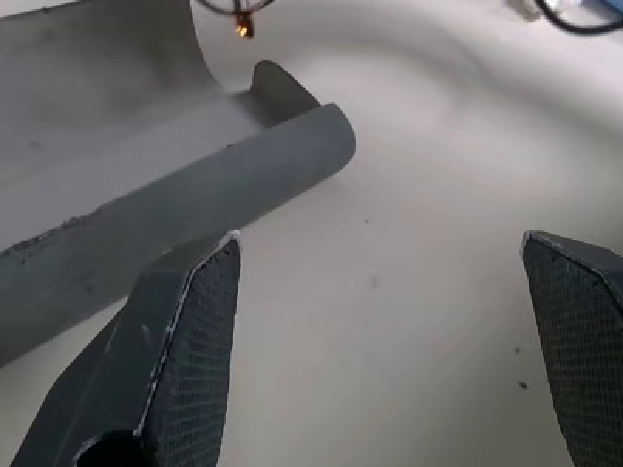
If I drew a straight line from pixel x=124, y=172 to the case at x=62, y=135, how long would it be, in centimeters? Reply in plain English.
distance from pixel x=124, y=172 to the case at x=62, y=135 is roughly 3.0 cm
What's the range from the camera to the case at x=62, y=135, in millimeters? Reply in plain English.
Measured from the camera, the case at x=62, y=135 is 239 mm away.
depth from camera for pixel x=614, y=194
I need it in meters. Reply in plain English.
In camera coordinates, pixel x=614, y=194 has a depth of 0.291 m.
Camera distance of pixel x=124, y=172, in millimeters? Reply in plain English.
Looking through the camera, pixel x=124, y=172 is about 235 mm away.
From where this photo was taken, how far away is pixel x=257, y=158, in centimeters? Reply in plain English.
Looking through the camera, pixel x=257, y=158 is about 21.4 cm away.
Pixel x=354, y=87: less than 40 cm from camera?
Yes.
